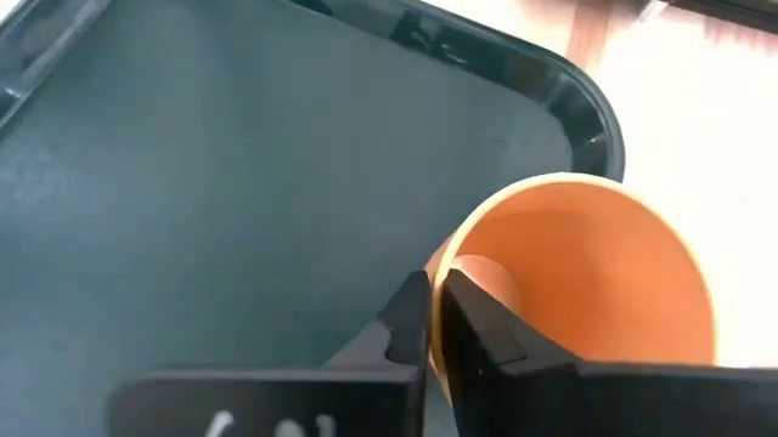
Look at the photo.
On which side, left or right, of the fingers is the orange-yellow cup? Format: JSON
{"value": "right"}
how far do I still have to push forward to be even with the orange-yellow cup
(Unit: centimetres) Format: JSON
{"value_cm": 3}
